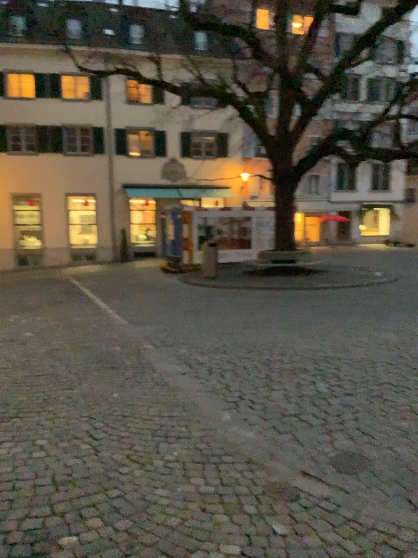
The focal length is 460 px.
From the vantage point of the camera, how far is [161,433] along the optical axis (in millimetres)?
3539

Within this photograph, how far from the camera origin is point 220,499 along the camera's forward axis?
268 centimetres

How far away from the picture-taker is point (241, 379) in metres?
4.81

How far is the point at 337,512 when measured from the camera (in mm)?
2607

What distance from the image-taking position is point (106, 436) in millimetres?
3447

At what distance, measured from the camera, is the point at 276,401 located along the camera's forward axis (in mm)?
4215

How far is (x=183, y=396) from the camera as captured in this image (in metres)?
4.36

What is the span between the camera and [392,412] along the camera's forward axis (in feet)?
12.7

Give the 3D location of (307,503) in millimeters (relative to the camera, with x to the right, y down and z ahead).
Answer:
(572, 1332, 2682)

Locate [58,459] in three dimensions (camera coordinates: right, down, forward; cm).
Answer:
(-98, 123, 305)

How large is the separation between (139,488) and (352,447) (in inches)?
61.6

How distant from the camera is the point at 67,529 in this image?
2.31 metres

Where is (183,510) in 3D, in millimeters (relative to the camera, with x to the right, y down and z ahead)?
(-138, 1297, 2539)

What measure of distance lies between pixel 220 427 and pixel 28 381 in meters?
2.13
